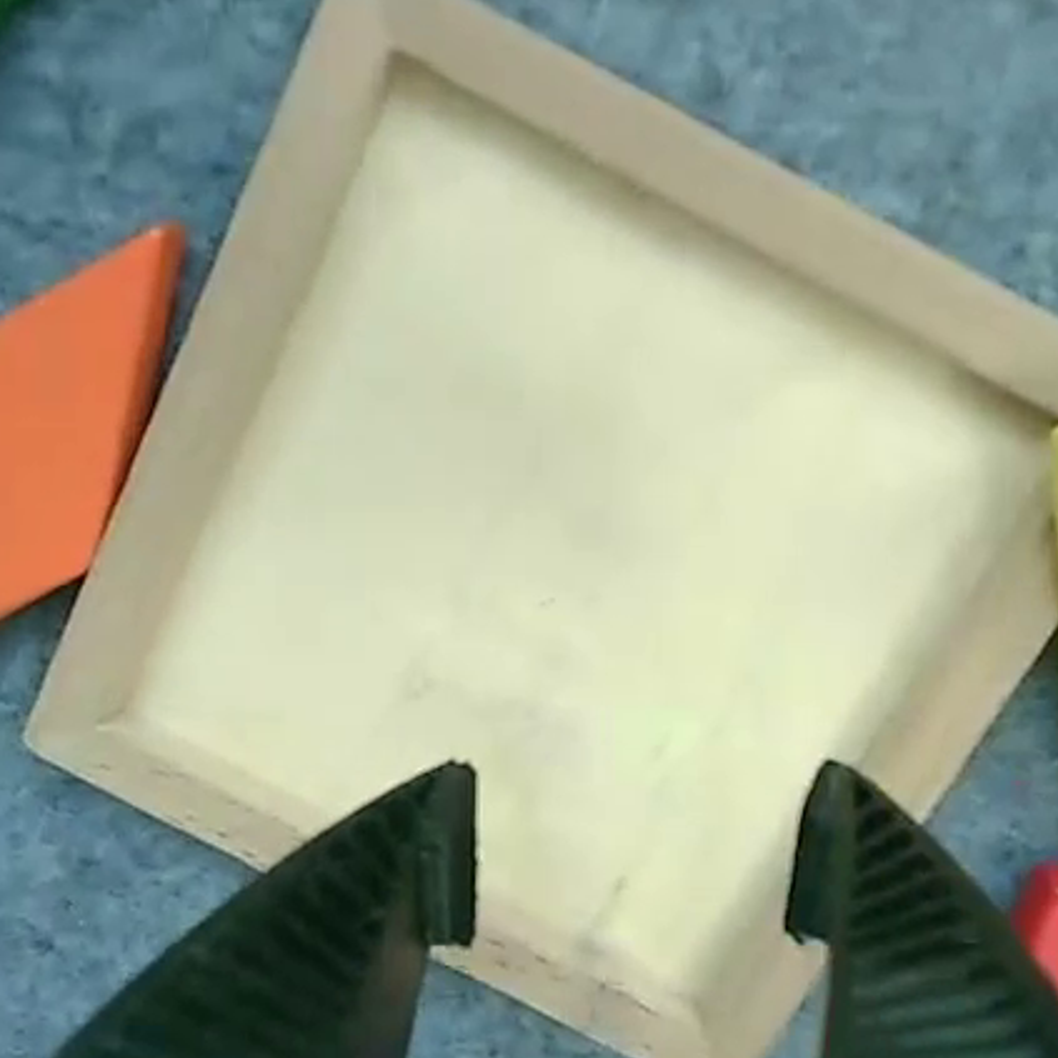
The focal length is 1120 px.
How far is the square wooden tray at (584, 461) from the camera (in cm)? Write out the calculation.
True size ≈ 12.6 cm
Edge pixels: (186, 343), (973, 743)
Size in the image = √((973 - 186)² + (743 - 343)²) = 883 px
Distance = focal length · true size / size in the image = 1120 · 12.6 / 883 = 16.0 cm
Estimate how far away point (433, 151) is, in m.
0.153
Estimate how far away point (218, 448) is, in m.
0.165
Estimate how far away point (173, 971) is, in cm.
9.0
